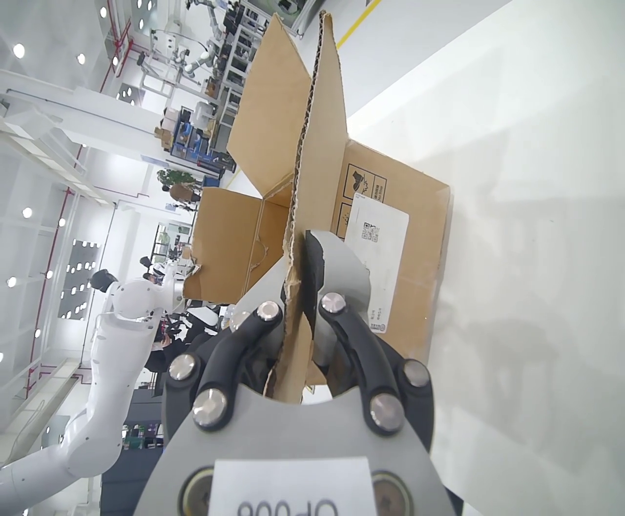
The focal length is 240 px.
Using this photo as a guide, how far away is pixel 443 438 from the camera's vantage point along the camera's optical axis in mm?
246

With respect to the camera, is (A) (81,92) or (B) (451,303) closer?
(B) (451,303)

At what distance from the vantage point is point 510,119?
0.25 m

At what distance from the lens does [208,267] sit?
1.415ft

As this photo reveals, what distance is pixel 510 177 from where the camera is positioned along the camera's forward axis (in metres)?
0.24

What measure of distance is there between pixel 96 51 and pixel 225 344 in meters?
7.45

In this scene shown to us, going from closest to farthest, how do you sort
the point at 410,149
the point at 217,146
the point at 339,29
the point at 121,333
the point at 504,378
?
the point at 504,378 < the point at 410,149 < the point at 121,333 < the point at 339,29 < the point at 217,146

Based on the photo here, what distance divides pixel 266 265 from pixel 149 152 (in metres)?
6.41

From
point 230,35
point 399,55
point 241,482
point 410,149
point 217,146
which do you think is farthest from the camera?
point 217,146

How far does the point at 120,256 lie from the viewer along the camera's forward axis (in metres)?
6.52

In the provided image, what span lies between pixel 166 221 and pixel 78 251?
2.34m

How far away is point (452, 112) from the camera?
12.40 inches

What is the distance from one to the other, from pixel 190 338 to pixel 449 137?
264.7cm

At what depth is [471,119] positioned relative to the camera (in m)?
0.29

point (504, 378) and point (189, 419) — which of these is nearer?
point (189, 419)

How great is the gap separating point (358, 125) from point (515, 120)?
324mm

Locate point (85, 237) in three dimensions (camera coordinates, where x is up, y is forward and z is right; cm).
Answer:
(33.8, 608.2, -594.2)

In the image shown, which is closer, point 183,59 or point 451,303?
point 451,303

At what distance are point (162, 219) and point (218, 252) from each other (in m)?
7.60

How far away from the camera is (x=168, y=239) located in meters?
6.79

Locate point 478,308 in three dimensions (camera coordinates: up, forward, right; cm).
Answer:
(-6.3, 24.4, 18.8)

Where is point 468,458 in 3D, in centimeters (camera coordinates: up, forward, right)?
(-21.4, 22.0, 16.8)

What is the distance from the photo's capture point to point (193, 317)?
7.615ft
